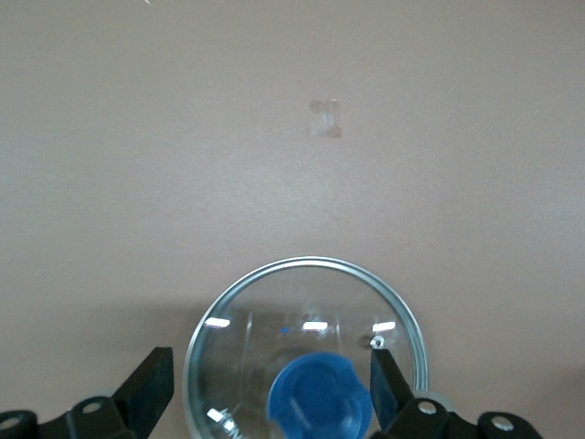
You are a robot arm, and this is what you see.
Q1. whats the distance to the knob at 320,403 from the gripper fingers
Roughly is fine.
A1. 58mm

Q2. In a straight line, how far is the lid at 274,302 from the fingertips? Roughly is fine.
A2. 88mm

